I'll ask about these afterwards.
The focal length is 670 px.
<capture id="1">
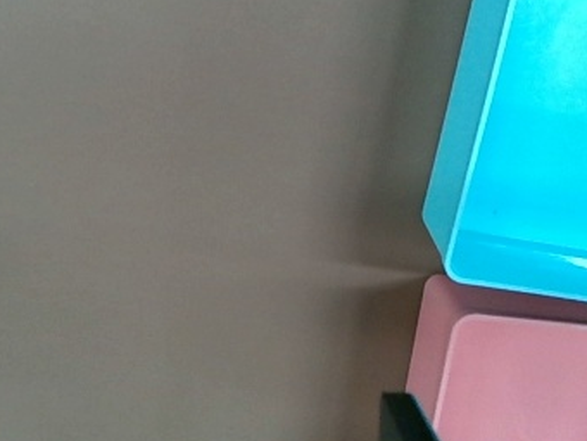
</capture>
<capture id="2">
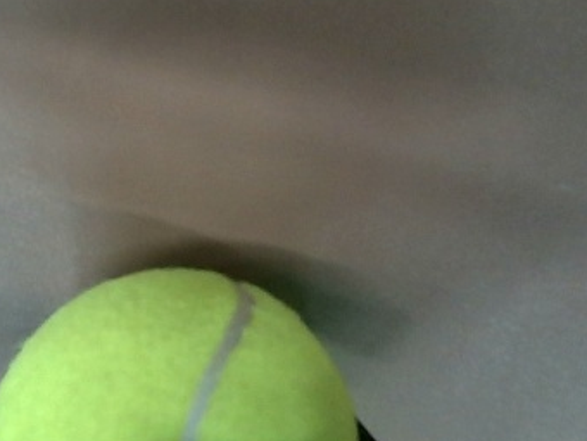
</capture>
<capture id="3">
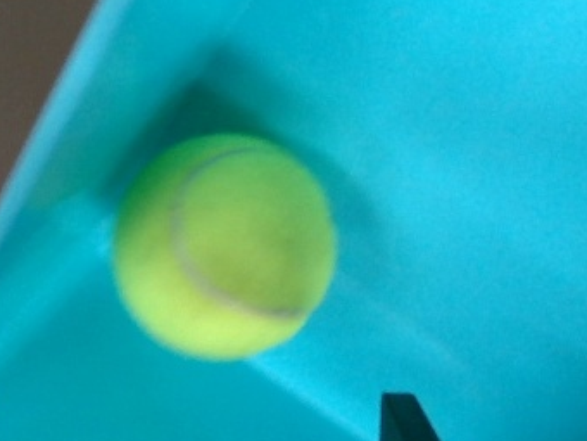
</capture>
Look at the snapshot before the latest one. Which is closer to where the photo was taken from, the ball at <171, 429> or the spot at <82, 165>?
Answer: The ball at <171, 429>.
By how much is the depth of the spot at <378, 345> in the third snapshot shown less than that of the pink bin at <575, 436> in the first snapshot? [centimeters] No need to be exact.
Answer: 37 cm.
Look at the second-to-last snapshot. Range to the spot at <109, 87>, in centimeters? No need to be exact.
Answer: 11 cm.
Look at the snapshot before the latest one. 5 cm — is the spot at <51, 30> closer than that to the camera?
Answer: No.
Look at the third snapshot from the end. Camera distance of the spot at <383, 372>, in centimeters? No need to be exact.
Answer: 60 cm.
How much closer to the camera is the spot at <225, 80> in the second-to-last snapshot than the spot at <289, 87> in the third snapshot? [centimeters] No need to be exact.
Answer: 10 cm.
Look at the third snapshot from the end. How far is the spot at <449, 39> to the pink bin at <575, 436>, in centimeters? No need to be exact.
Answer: 37 cm.
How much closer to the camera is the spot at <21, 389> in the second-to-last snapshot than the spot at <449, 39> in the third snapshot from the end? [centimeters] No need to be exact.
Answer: 41 cm.
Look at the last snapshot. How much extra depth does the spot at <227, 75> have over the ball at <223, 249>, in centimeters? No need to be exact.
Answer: 3 cm.
